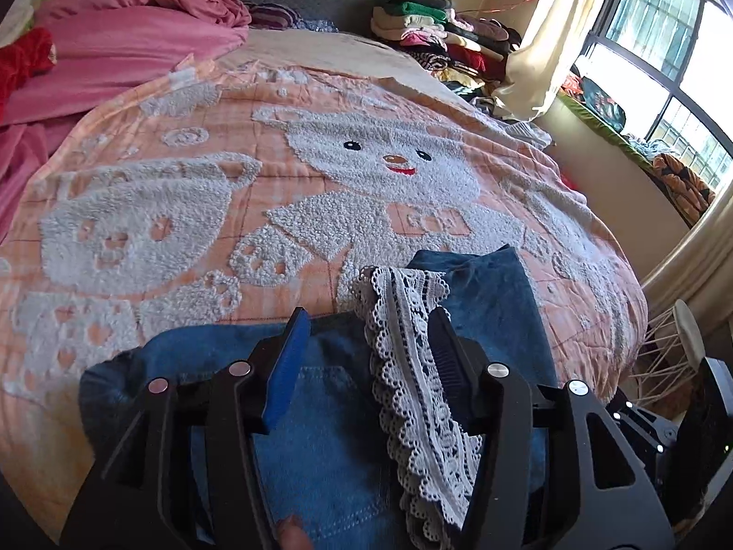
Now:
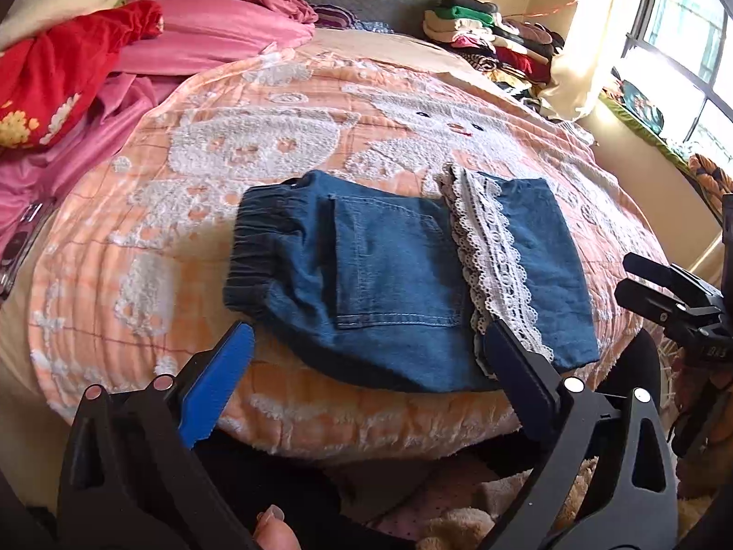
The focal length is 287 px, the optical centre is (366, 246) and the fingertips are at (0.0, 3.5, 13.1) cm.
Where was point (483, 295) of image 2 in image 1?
[415, 477]
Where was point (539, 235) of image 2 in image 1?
[500, 342]
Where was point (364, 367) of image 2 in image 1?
out of view
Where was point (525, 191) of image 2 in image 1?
[486, 276]
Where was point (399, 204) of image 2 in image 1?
[287, 363]
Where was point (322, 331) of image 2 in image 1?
out of view
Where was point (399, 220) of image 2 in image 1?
[289, 392]
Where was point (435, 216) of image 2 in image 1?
[346, 366]
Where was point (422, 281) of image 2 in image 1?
[327, 478]
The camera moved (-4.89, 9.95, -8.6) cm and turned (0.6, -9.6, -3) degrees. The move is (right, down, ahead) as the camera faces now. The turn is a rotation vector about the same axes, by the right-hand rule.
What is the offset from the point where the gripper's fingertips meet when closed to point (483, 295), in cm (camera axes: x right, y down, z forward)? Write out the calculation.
In image 1: (415, 477)
Lens distortion: too large to triangulate
Estimated depth ~ 20.3 cm
Right of the camera ~ 8.9 cm
Down from the camera ~ 3.7 cm
From the fingertips = (right, down, depth) - fingertips = (8.9, 3.7, 20.3) - (0.0, 3.5, 13.1) = (8.9, 0.2, 7.2) cm
Would the fingertips close on that exact spot? no
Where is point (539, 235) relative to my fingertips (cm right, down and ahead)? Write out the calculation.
In image 1: (500, 342)
Lens distortion: too large to triangulate
Estimated depth ~ 27.1 cm
Right of the camera ~ 18.8 cm
Down from the camera ~ -1.2 cm
From the fingertips = (right, down, depth) - fingertips = (18.8, -1.2, 27.1) - (0.0, 3.5, 13.1) = (18.8, -4.7, 14.0) cm
Would the fingertips close on that exact spot? no
